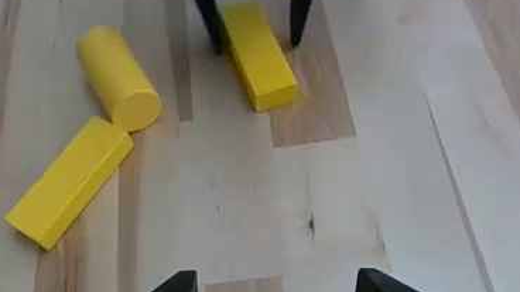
- The length of the yellow cylinder block is what?
A. 0.119 m
B. 0.066 m
C. 0.214 m
- B. 0.066 m
- Is the breadth of the yellow cylinder block smaller than 0.01 m?
A. Yes
B. No
- B. No
